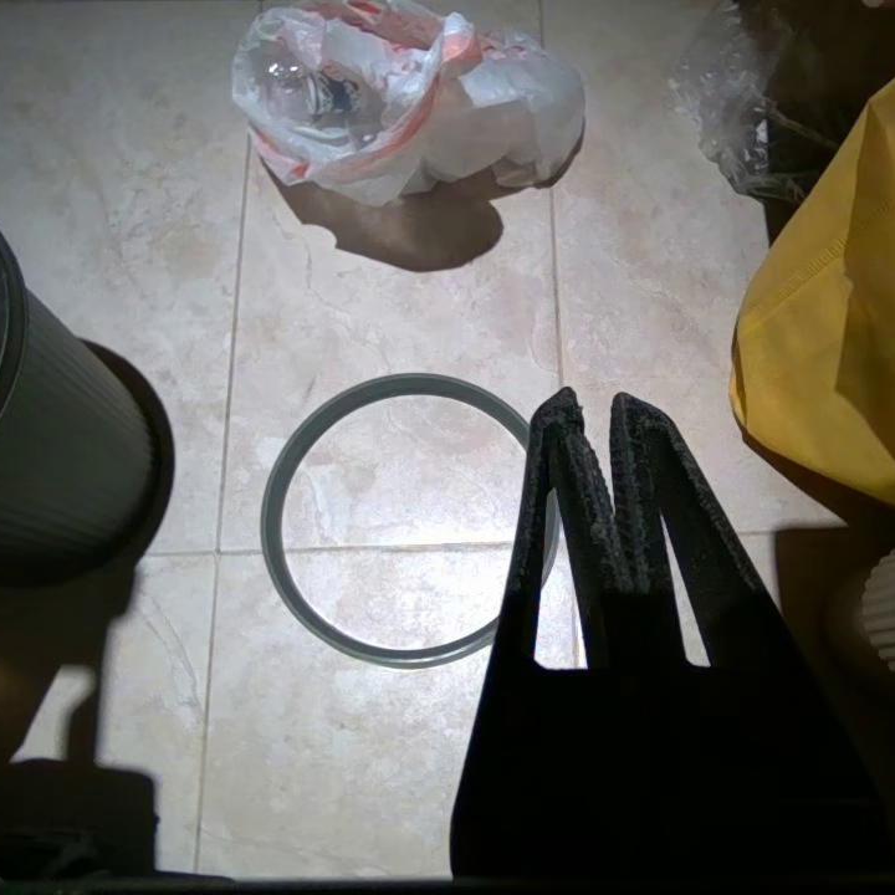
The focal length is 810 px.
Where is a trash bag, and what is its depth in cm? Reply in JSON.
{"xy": [394, 101], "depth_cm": 62.7}
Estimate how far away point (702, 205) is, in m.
1.001
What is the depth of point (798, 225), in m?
0.716
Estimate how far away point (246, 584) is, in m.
0.765
